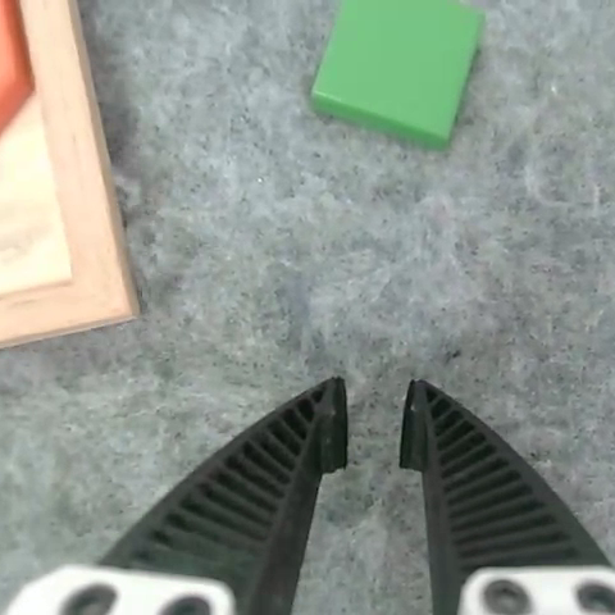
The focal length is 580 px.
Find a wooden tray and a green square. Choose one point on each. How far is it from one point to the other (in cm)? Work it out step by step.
Wooden tray: pixel (49, 274), depth: about 13.3 cm
Green square: pixel (396, 63), depth: about 14.3 cm
Gap in the image plane: about 9.5 cm
Depth gap = 14.3 - 13.3 = 1.0 cm
Straight-line distance = sqrt(gap in the image plane^2 + depth gap^2) = sqrt(9.5^2 + 1.0^2) = 9.6 cm
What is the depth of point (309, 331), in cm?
14.4
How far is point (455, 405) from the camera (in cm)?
12.4
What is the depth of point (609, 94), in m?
0.163
